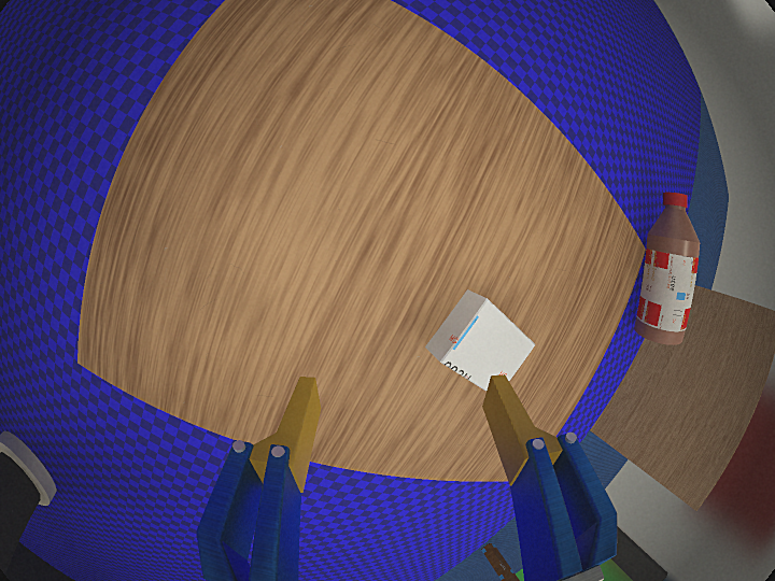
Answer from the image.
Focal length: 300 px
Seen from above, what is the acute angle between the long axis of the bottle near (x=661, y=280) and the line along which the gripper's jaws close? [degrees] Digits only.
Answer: 88
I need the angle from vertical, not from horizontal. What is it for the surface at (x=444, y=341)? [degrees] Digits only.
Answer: 0
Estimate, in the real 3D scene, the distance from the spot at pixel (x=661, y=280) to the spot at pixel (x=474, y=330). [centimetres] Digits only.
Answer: 23
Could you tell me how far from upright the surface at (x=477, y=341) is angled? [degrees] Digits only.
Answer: 90
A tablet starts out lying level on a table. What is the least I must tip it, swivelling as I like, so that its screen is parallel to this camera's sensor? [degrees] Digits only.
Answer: 21
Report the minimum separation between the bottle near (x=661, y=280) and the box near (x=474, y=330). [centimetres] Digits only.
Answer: 18
